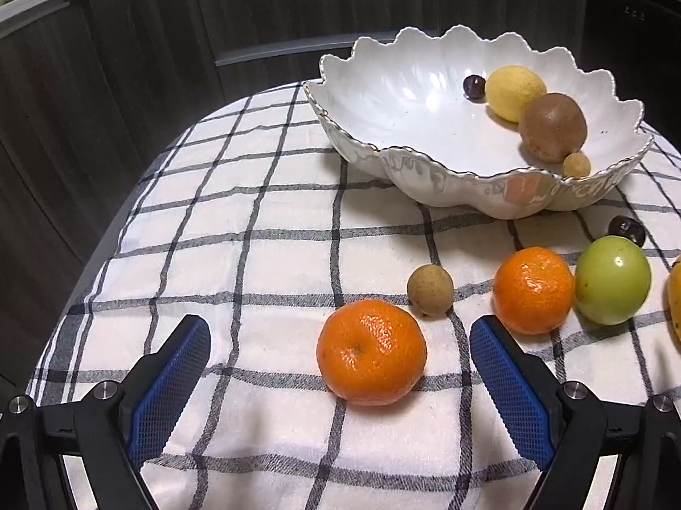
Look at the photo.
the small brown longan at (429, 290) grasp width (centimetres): 2.5
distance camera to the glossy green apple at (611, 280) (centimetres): 13.6
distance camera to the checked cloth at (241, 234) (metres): 0.242
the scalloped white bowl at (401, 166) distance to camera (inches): 7.2
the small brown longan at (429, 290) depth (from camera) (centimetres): 17.1
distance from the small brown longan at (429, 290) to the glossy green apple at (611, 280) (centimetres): 9.9
